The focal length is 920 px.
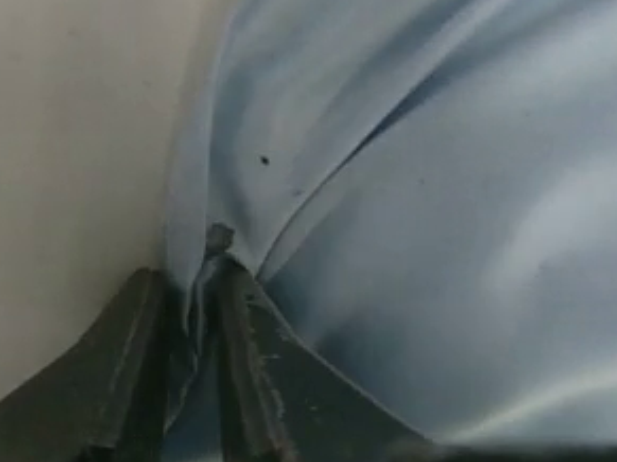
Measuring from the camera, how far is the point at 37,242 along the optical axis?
197 millimetres

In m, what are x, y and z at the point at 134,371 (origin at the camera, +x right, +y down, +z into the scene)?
(-0.019, 0.015, 0.101)

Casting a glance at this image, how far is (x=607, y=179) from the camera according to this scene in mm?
187

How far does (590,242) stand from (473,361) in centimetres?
3.3

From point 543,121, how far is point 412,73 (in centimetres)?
2.7

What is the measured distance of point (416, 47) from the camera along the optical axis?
18.4cm

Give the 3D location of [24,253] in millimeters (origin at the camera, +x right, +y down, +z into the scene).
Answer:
(-63, 5, 197)

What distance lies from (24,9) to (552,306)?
133mm

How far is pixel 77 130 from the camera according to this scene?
0.659 ft

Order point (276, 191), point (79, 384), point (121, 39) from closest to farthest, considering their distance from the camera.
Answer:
point (79, 384) → point (276, 191) → point (121, 39)

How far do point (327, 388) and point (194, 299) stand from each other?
0.06 m

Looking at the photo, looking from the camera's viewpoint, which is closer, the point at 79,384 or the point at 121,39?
the point at 79,384

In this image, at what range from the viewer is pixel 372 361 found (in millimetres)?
176

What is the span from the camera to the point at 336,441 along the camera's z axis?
0.08 meters

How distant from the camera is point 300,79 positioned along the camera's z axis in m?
0.18

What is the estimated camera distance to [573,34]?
187 millimetres

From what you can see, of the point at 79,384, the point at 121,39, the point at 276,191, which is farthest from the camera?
the point at 121,39

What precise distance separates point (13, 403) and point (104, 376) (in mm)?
11

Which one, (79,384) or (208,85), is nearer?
(79,384)

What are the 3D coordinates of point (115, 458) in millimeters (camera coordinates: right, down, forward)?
(-17, 20, 80)

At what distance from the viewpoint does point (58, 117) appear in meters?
0.20

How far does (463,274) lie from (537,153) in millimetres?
28
